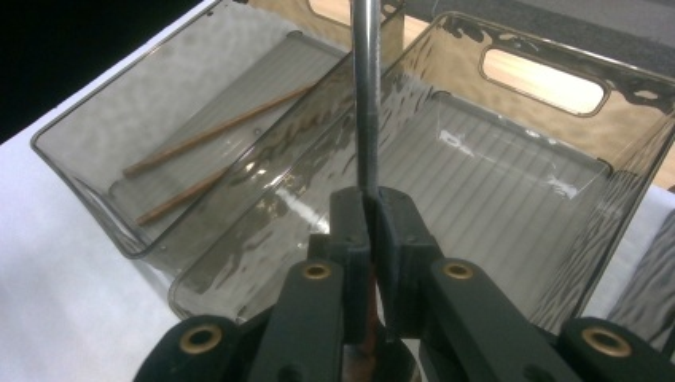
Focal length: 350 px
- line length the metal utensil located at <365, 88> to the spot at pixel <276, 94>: 27.2 centimetres
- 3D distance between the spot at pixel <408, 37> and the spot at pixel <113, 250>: 29.8 centimetres
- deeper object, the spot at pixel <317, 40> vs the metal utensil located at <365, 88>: the spot at pixel <317, 40>
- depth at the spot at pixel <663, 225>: 22.5 centimetres
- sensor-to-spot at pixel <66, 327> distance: 25.6 centimetres
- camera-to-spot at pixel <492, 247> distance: 23.5 centimetres
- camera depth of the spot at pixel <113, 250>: 28.3 centimetres
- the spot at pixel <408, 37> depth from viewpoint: 28.2 centimetres
